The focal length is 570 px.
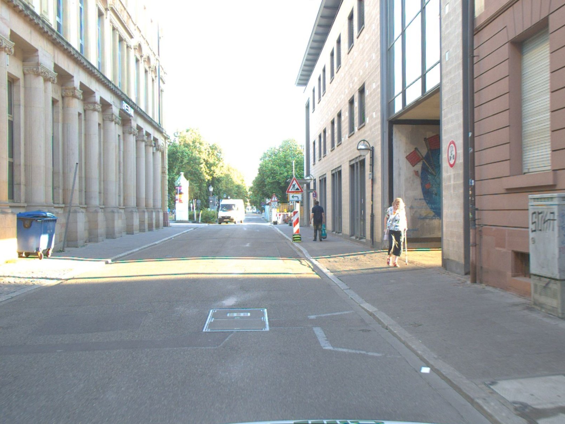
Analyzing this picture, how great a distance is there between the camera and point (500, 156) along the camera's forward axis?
991 cm

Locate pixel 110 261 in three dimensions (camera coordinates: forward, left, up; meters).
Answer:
(18.50, 5.48, -1.52)

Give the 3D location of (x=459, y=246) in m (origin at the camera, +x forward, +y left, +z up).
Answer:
(12.02, -3.78, -0.71)

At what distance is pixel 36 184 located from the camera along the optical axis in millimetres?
19099

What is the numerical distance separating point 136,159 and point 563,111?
29.3m

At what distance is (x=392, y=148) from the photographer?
19213mm

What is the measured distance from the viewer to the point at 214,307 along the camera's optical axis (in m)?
9.06

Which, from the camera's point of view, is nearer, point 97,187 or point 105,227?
point 97,187

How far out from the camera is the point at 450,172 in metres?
12.5

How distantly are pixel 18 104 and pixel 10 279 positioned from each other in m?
7.38

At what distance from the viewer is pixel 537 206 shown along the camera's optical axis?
25.8 ft

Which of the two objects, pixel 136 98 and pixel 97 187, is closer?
pixel 97 187

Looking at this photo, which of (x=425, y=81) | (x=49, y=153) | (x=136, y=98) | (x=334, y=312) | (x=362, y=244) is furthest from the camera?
(x=136, y=98)

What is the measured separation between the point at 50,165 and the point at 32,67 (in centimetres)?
316

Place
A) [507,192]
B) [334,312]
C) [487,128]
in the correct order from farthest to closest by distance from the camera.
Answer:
[487,128], [507,192], [334,312]

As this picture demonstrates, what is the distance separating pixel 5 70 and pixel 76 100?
663cm

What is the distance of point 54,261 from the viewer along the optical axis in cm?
1735

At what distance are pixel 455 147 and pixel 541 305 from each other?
507 centimetres

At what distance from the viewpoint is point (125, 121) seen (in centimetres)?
3323

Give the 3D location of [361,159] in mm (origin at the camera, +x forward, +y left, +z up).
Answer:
(23191, -3251, 2028)

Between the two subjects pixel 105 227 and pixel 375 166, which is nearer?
pixel 375 166

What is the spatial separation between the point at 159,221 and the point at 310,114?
13.6 m

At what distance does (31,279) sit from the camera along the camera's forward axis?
13.4m
